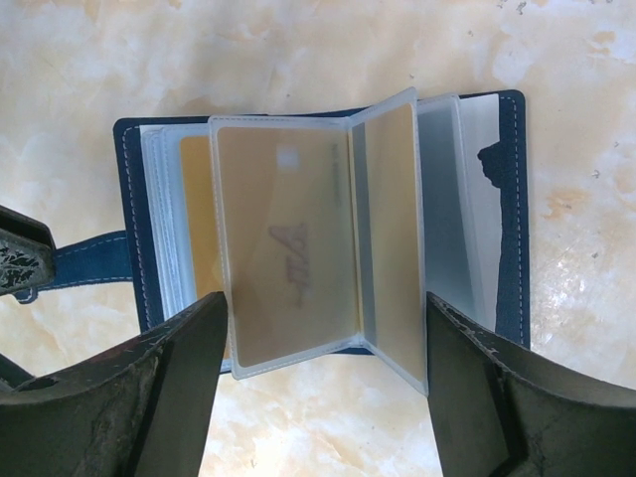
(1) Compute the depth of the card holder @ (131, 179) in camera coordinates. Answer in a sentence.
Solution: The depth of the card holder @ (131, 179) is 15.2 cm.
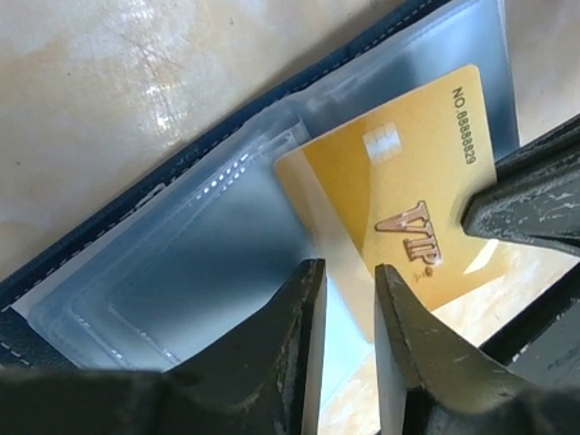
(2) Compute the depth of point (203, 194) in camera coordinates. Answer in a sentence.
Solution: The depth of point (203, 194) is 12.8 cm.
